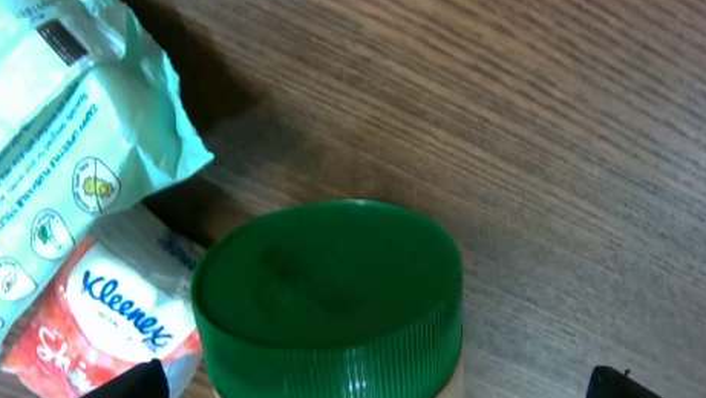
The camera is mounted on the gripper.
Could you check if the spot at column 440, row 391 is closer to the camera than 9 inches?
Answer: Yes.
Which sits closer to the camera, the spot at column 221, row 210 or the spot at column 614, row 110, in this frame?
Answer: The spot at column 614, row 110.
Let me check the distance from the spot at column 440, row 391 to the spot at column 147, row 110. No need to be exact.
Answer: 4 inches.
How much distance lies between the spot at column 221, row 210 and the spot at column 660, row 381, point to point? No need to be exact.
Answer: 7 inches.
If I'm looking through this camera, how far away is the spot at column 147, row 110? No need to be exact.
Answer: 4 inches.
How far back from the lens is the spot at column 660, row 381? No need to be exact.
Answer: 7 inches.
